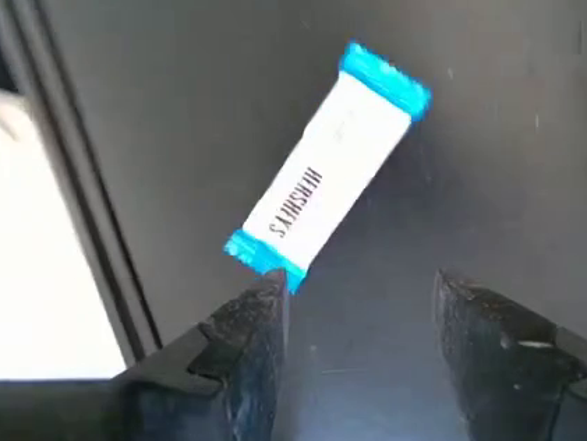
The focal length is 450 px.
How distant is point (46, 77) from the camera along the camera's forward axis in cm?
19.9

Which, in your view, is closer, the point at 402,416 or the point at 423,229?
the point at 423,229

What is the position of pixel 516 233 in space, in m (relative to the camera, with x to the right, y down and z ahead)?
(0.087, 0.005, 0.170)

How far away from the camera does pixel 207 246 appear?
0.20 meters

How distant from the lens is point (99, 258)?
0.21 meters

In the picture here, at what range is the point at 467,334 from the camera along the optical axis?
87 millimetres

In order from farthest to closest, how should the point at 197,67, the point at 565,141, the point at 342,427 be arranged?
the point at 342,427 > the point at 197,67 > the point at 565,141

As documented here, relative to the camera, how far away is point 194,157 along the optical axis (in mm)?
193

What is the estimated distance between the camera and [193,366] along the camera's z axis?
0.204 feet

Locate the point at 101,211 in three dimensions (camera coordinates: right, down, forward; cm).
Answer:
(-8.6, -0.4, 20.8)

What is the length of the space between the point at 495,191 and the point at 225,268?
0.12 metres

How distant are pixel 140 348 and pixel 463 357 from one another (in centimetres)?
17.2

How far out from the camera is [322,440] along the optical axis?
0.691 feet

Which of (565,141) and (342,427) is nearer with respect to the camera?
(565,141)

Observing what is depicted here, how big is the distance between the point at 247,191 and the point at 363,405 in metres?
0.11

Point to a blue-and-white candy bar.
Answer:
(322, 161)

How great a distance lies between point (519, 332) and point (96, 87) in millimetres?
188

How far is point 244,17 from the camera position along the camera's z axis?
17.5 centimetres
